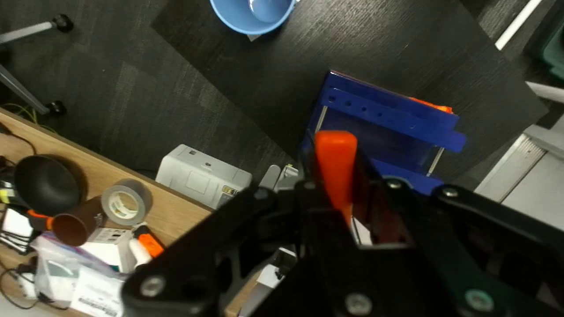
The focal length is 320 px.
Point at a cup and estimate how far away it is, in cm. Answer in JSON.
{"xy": [75, 223], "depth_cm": 82.6}
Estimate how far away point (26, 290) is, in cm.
99.8
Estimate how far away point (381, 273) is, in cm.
8.7
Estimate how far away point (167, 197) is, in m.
0.88
